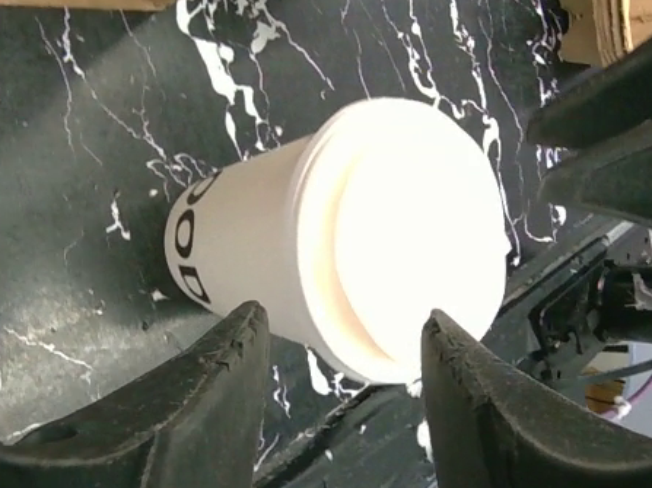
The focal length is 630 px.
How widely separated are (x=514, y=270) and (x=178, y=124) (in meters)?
0.266

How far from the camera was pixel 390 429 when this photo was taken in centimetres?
36.2

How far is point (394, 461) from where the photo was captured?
364mm

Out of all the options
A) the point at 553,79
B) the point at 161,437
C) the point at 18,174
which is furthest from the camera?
the point at 553,79

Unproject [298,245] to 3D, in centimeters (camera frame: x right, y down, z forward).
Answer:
(-0.7, 0.0, 17.4)

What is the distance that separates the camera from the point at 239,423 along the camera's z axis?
0.356 feet

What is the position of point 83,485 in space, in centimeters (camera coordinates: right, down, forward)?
(-1.8, 1.8, 4.7)

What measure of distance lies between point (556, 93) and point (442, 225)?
334mm

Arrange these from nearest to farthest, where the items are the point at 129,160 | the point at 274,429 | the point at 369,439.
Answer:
the point at 129,160, the point at 274,429, the point at 369,439

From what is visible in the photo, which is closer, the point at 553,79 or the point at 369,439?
the point at 369,439

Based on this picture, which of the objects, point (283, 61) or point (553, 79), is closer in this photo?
point (283, 61)

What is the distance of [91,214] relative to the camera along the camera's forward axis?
0.249 metres

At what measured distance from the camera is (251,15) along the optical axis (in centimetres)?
29.6

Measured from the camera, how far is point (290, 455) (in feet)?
1.031

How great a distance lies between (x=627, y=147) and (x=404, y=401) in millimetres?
227

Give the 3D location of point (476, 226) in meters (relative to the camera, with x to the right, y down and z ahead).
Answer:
(0.049, -0.006, 0.204)

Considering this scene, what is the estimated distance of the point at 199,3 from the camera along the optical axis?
0.915ft

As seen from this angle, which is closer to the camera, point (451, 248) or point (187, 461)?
point (187, 461)

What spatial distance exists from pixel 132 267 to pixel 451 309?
135 millimetres

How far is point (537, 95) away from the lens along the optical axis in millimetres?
458

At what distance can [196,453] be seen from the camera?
0.080 metres

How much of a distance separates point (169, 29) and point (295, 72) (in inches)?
2.66

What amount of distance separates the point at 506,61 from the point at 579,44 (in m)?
0.079
